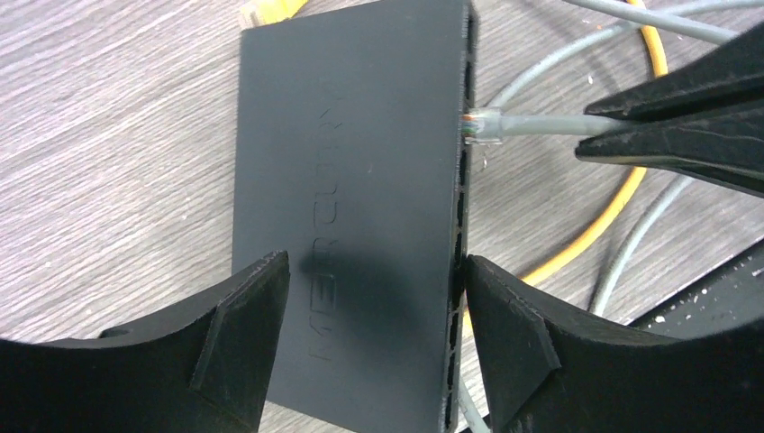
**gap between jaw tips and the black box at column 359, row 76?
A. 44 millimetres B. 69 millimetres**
B

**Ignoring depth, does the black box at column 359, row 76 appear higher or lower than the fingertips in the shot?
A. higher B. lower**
A

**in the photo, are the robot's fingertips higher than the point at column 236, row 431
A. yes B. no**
A

